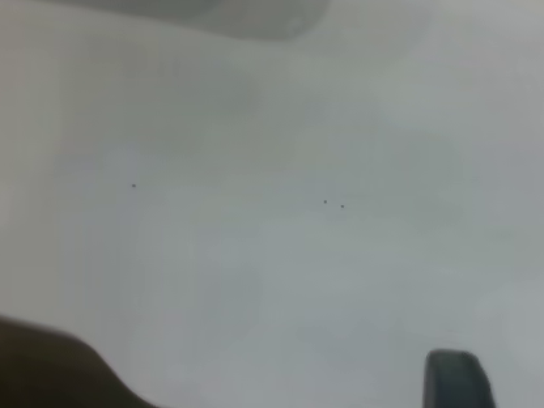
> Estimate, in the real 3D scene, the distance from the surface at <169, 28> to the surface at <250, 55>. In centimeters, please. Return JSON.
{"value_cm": 5.2}
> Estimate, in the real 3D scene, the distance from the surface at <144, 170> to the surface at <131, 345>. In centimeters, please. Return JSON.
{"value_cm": 9.8}
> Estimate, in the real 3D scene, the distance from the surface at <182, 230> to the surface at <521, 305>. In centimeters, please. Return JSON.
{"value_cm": 18.6}
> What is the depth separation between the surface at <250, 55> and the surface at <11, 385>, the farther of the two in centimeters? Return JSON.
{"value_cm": 76.5}
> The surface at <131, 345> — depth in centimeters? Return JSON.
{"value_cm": 41.6}
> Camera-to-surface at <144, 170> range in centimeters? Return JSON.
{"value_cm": 44.8}
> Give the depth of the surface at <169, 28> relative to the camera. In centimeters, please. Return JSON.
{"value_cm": 47.9}
